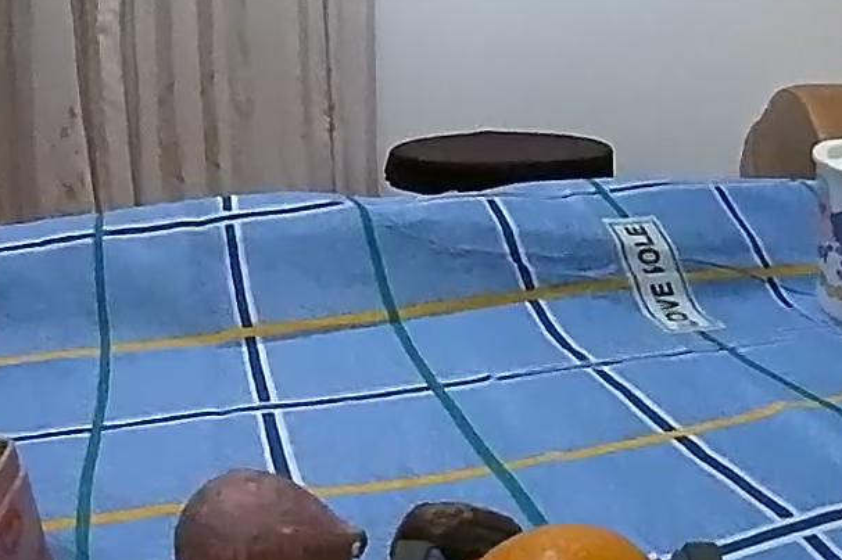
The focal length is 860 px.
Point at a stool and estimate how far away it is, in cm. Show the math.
Position in the image: (466, 158)
Edge pixels: (385, 170), (610, 147)
Size in the image = √((610 - 385)² + (170 - 147)²) = 226 px
True size ≈ 60.2 cm
Distance from the camera = focal length × true size / size in the image = 860 × 60.2 / 226 = 229.1 cm
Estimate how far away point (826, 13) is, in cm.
238.2
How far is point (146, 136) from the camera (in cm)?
157.1
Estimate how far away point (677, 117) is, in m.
2.595
